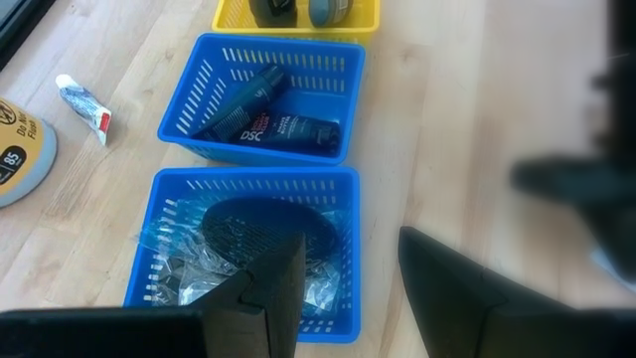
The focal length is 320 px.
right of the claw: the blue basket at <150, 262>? no
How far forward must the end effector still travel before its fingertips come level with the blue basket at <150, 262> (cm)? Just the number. 9.2
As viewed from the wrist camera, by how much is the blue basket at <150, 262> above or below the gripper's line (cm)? down: 7.2
